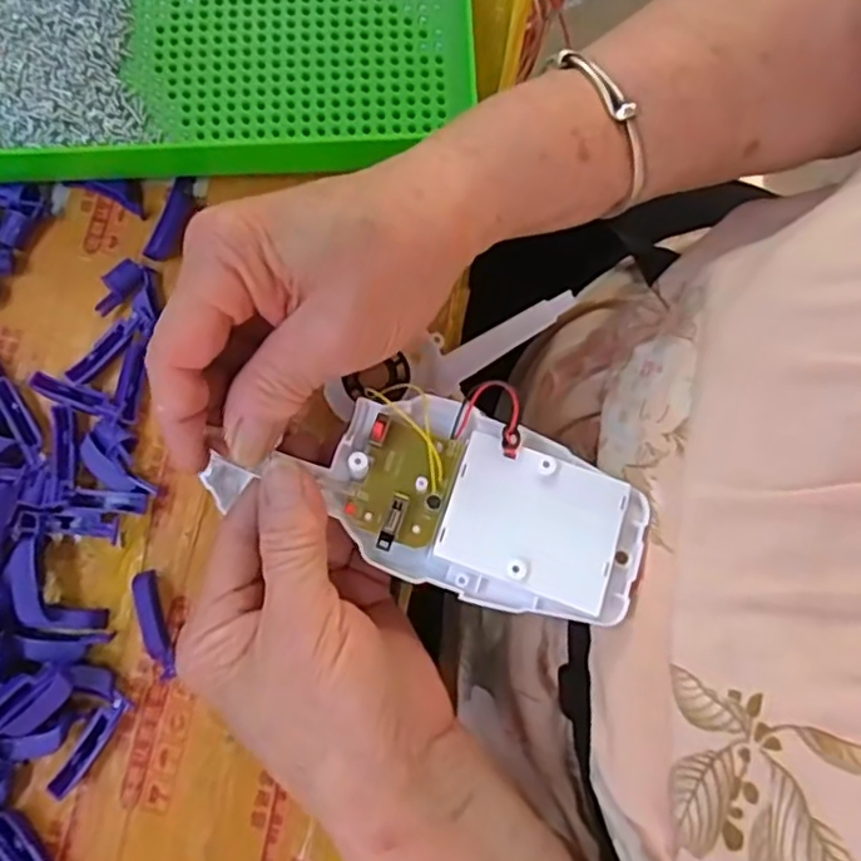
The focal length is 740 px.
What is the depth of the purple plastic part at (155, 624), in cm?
30.4
